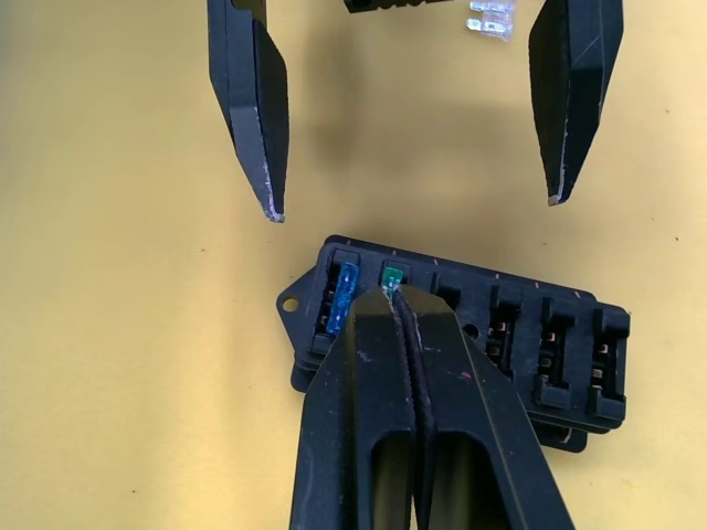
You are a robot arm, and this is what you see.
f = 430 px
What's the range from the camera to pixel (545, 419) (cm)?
Around 11.9 cm.
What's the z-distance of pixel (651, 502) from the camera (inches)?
Around 5.0 in.
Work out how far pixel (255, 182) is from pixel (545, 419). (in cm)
Around 10.1 cm.
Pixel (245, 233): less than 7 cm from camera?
No.
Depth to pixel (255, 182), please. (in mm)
Around 111 mm.
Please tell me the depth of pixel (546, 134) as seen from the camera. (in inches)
Around 4.7 in.
